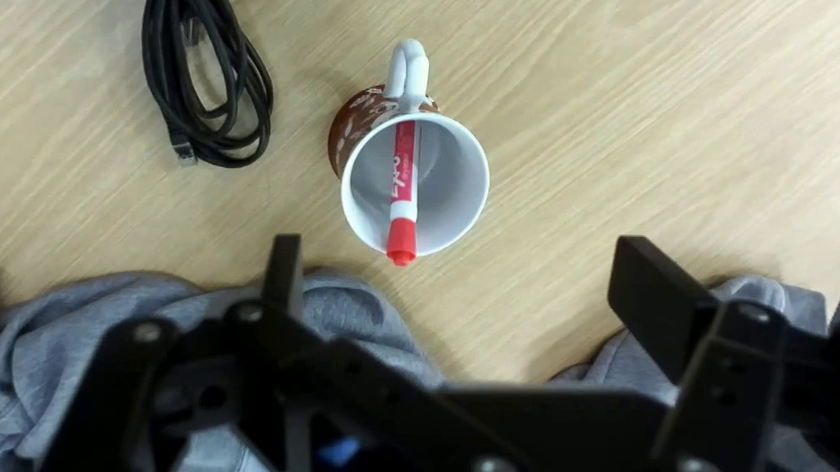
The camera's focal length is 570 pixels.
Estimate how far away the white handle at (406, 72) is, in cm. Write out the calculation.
Physical size ≈ 4.3 cm
Edge pixels: (402, 112), (410, 39)
Size in the image = √((410 − 402)² + (112 − 39)²) = 73 px
Distance = focal length × physical size / size in the image = 570 × 4.3 / 73 = 33.6 cm
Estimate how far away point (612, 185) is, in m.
0.468
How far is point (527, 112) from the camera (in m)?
0.434
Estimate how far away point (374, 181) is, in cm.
43.5
